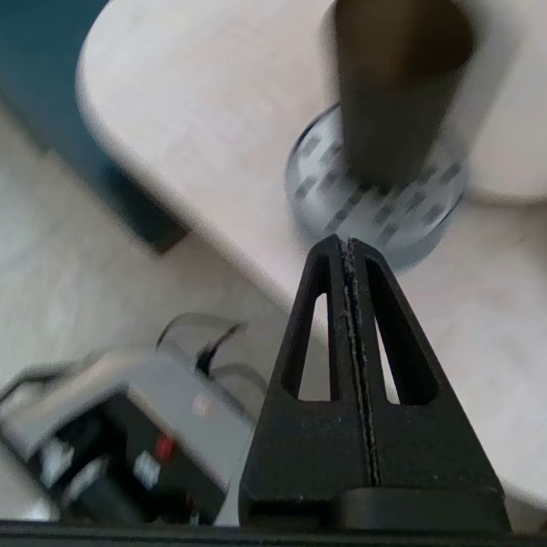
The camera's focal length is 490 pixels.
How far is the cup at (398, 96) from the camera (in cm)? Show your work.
Real span ≈ 6.0 cm
Opposite edges: (337, 96), (454, 96)
Apparent span = 454 - 337 = 117 px
Distance = focal length * real span / apparent span = 490 * 6.0 / 117 = 25.1 cm
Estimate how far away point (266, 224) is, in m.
0.368
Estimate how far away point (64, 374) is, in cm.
92.4
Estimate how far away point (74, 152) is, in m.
0.767
